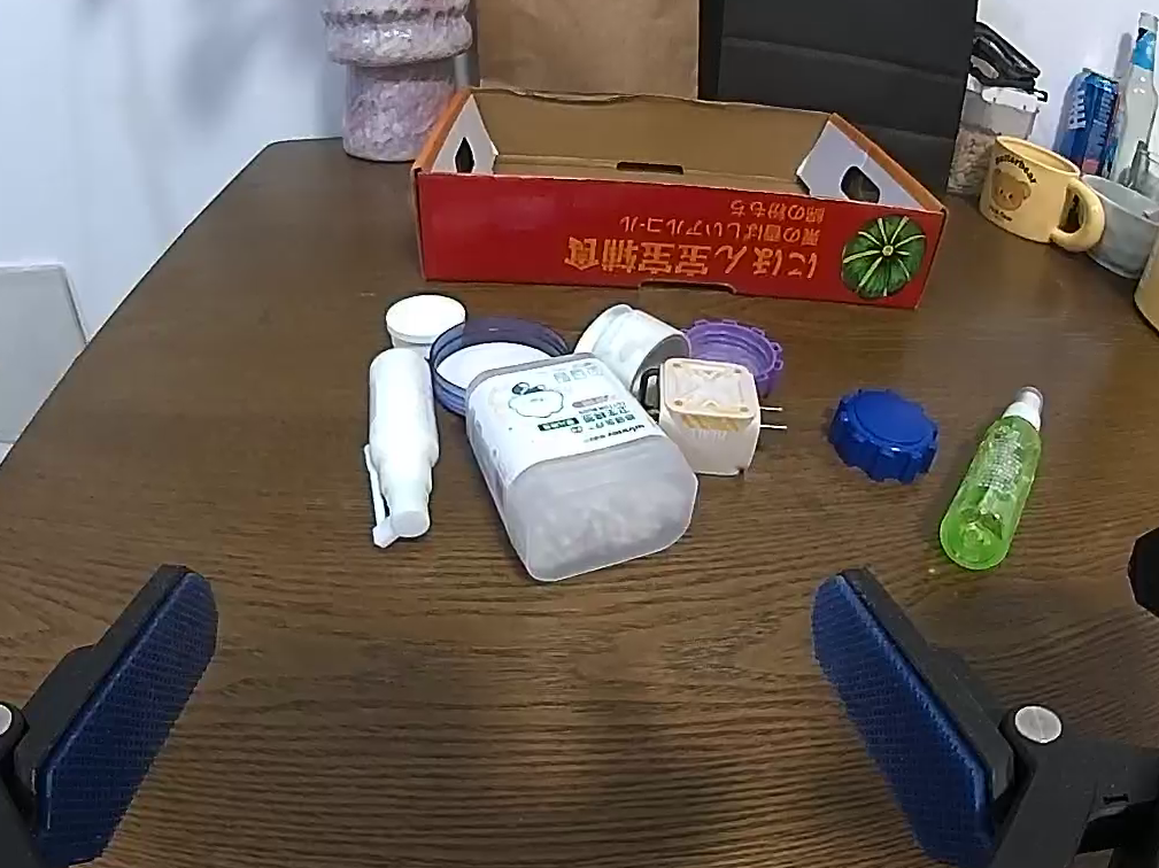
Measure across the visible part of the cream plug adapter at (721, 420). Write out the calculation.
Real size ≈ 5.5 cm
Opposite edges: (674, 357), (751, 460)
Size in the image = √((751 − 674)² + (460 − 357)²) = 129 px
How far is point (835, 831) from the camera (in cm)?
16.0
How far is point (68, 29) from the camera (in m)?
0.618
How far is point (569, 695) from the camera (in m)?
0.207
